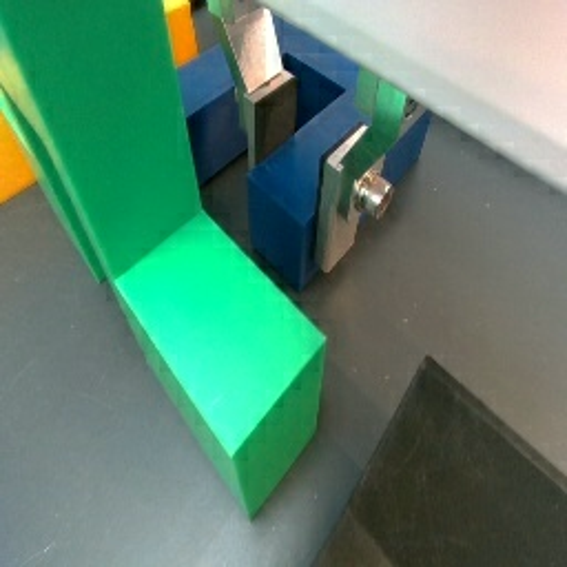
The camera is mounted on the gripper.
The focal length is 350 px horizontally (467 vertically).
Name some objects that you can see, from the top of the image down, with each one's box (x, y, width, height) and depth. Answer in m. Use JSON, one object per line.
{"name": "yellow block", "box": [164, 0, 35, 66], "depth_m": 0.214}
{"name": "green block", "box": [0, 0, 199, 277], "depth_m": 0.071}
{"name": "green block", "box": [115, 213, 211, 303], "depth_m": 0.081}
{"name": "black flat plate", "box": [319, 359, 248, 208], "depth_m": 0.084}

